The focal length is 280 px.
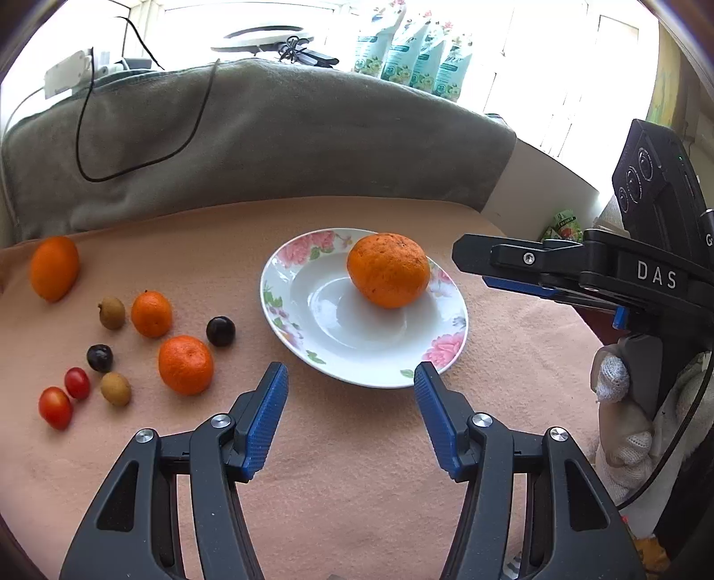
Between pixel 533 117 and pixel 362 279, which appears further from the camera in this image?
pixel 533 117

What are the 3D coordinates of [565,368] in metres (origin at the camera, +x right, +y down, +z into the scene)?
(0.249, 0.084, 0.240)

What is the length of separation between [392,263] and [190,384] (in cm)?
17.2

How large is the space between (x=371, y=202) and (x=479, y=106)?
1270mm

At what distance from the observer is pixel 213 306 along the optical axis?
0.216 metres

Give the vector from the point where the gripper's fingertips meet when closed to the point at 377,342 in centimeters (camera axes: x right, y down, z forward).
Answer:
(2.1, 0.3, 9.1)

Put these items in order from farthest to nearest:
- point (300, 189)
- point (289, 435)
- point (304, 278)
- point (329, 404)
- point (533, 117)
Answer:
point (533, 117) > point (300, 189) > point (304, 278) > point (329, 404) > point (289, 435)

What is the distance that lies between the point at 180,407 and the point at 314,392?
97 mm

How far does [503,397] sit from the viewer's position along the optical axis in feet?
0.665

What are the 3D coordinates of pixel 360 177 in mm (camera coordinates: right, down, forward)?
(12, -164, 352)

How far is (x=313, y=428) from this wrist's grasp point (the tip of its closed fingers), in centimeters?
6.5

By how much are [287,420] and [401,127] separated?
358 mm

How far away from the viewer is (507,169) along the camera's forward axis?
439mm

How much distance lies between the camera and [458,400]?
3.24 inches

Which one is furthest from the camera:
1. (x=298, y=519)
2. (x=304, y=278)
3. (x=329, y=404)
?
(x=304, y=278)

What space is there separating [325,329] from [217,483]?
17.1 cm

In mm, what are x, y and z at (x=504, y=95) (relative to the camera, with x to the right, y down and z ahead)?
(821, -1081, 1006)

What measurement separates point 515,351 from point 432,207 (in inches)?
10.77

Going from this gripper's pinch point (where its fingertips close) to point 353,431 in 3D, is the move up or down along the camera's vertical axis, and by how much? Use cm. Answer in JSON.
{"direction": "down", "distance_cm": 5.4}

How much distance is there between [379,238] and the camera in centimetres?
22.6

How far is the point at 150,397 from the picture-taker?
14.8cm

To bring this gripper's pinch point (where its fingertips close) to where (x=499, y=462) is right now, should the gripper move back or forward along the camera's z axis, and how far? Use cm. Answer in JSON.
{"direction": "back", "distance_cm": 7.8}

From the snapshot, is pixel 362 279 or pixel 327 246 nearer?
pixel 362 279

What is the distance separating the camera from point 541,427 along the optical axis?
0.184 meters

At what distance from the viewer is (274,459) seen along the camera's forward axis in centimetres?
14.2

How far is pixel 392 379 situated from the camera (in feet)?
0.569

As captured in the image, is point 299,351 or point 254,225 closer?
point 299,351
